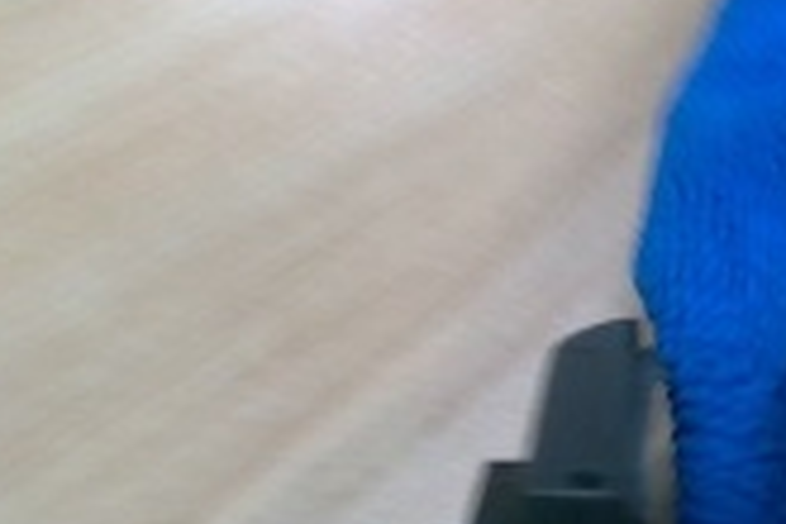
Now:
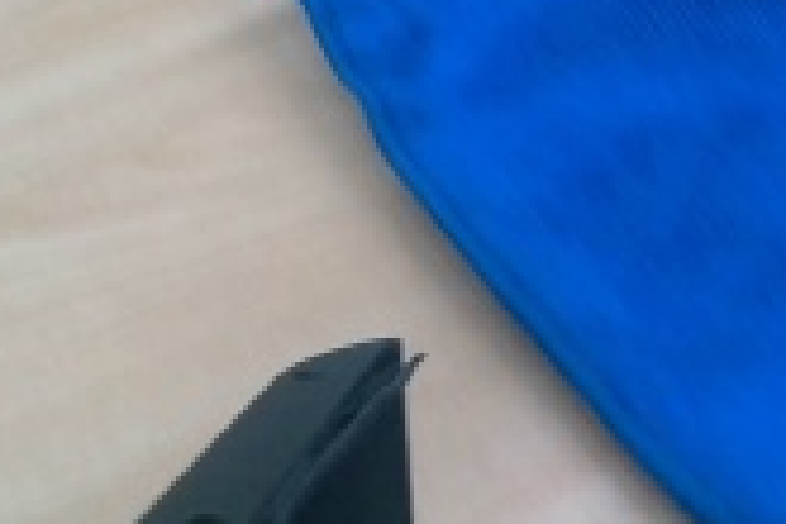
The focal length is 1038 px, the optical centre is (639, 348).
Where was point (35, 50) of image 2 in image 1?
out of view
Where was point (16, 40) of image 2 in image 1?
out of view
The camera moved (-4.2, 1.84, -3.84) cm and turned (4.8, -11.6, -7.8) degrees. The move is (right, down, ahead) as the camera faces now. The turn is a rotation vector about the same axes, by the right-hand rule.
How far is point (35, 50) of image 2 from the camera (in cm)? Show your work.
Same point in image 1: out of view, so can't triangulate
Depth by eye ~ 21.0 cm
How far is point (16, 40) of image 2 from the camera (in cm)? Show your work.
Same point in image 1: out of view, so can't triangulate
Depth by eye ~ 21.2 cm
